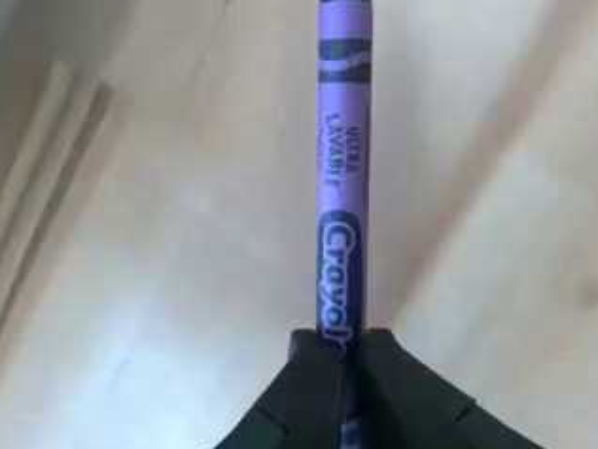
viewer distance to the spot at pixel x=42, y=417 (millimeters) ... 114
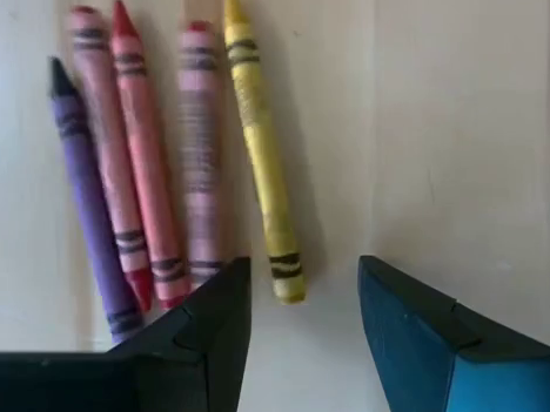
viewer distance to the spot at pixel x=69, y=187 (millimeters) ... 117
